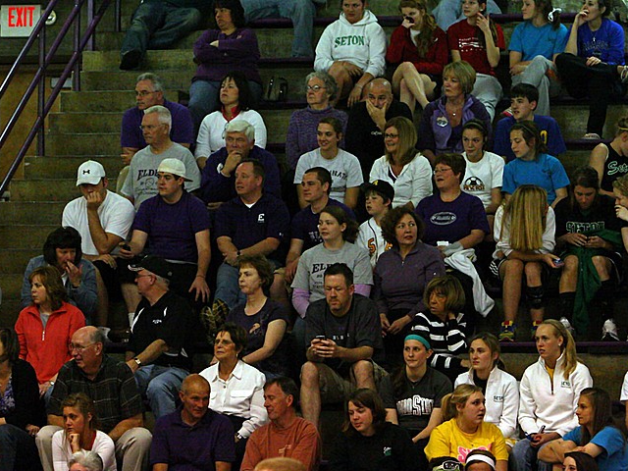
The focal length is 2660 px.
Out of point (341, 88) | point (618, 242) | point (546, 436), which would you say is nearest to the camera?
point (546, 436)

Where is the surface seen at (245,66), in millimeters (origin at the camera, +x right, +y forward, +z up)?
(-531, 20672, 1317)

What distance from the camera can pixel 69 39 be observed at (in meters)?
25.2

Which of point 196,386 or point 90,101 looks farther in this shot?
point 90,101

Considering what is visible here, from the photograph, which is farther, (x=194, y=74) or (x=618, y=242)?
(x=194, y=74)

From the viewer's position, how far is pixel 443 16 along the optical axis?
21703mm

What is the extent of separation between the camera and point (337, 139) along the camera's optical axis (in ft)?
61.8

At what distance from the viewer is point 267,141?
68.6 feet

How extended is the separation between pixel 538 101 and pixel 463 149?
0.93 m

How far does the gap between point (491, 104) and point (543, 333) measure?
533cm

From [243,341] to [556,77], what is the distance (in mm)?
5730

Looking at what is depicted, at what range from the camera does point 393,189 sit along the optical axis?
18422 millimetres

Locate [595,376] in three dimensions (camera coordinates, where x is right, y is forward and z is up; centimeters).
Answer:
(172, 1625, -86)

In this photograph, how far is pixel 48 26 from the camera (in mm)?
25157

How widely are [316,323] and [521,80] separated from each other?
4.81 meters

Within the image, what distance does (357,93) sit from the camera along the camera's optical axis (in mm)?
20297

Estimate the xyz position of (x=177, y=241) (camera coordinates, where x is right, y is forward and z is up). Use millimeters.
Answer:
(-930, 18047, -43)

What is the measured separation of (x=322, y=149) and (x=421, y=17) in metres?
2.22

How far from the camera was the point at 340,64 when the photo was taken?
20.5 m

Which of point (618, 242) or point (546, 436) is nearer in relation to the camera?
point (546, 436)

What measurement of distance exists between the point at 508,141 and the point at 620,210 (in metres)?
2.28

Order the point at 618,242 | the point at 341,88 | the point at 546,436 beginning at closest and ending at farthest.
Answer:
1. the point at 546,436
2. the point at 618,242
3. the point at 341,88

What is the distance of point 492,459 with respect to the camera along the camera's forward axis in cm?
1402
